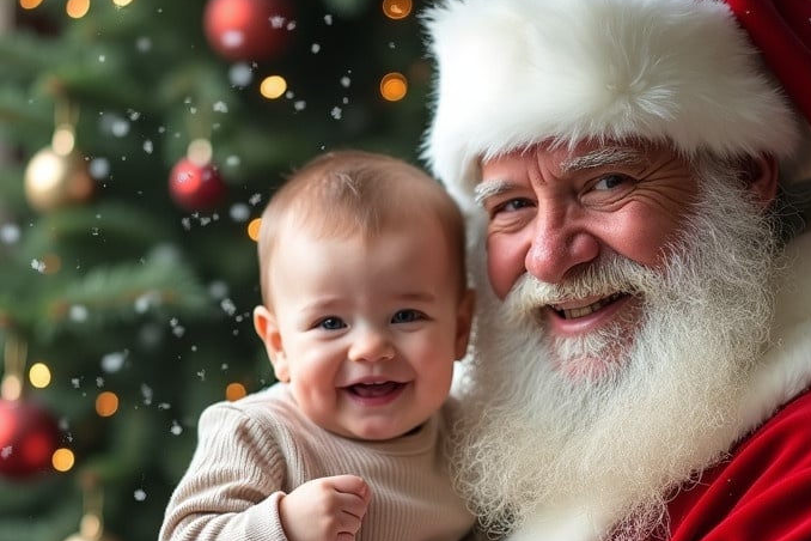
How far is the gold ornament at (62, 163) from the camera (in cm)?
281.6
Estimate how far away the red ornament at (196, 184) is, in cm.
262.3
